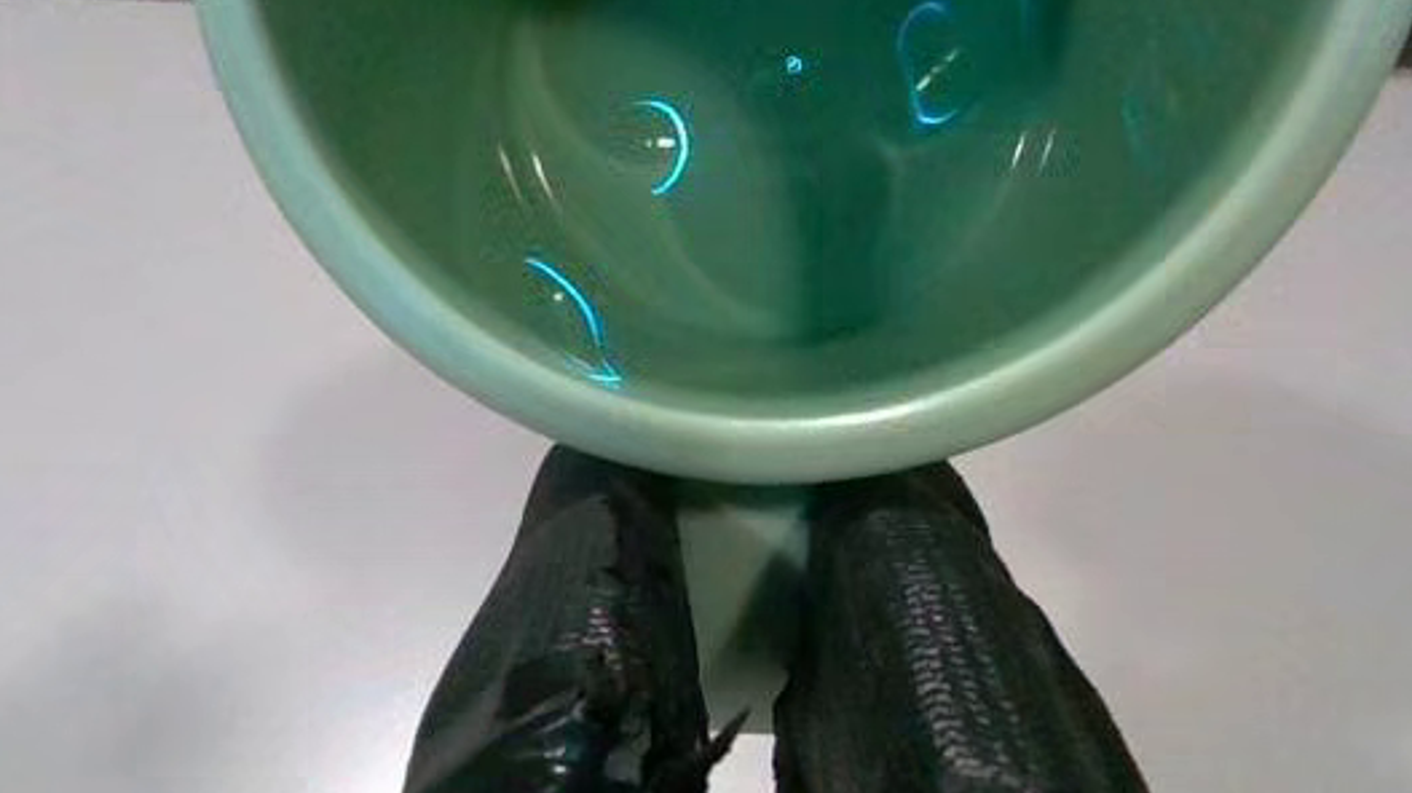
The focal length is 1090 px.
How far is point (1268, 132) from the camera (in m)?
0.067
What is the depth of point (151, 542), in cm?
28.3
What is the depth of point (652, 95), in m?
0.135
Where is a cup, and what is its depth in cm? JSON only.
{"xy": [778, 116], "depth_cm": 13.4}
